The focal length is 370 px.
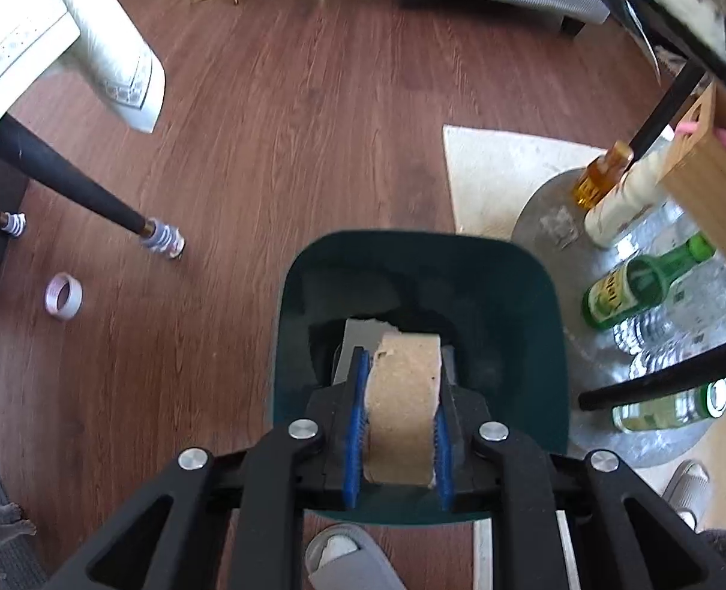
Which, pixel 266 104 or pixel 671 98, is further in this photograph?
pixel 266 104

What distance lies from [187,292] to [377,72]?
62.1cm

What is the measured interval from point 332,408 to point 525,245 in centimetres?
43.4

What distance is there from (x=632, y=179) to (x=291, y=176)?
55.0cm

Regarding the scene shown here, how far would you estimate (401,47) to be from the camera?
30.38 inches

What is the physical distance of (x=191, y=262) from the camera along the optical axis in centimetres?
58.2

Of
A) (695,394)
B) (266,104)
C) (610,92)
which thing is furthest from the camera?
(610,92)

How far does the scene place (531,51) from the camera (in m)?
0.798

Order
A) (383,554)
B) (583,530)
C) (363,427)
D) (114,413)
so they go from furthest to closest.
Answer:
(114,413), (383,554), (363,427), (583,530)

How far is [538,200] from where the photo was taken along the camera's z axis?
471 mm

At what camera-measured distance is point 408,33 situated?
79.9cm

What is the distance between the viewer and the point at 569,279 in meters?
0.434

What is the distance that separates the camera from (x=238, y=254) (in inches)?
23.14

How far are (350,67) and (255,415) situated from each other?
0.749m

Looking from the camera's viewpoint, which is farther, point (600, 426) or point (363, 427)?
point (600, 426)

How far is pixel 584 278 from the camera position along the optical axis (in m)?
0.433

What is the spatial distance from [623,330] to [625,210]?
160mm

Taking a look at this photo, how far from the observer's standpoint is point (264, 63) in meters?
0.751

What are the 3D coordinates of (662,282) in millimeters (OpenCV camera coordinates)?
(317, -7, 297)

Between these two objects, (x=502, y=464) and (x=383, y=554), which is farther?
(x=383, y=554)

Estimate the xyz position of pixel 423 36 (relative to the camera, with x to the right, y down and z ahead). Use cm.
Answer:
(14.9, -68.0, 79.3)

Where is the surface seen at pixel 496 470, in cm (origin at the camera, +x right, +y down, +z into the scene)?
(2.7, 3.8, 6.8)

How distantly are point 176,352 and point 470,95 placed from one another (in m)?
0.784
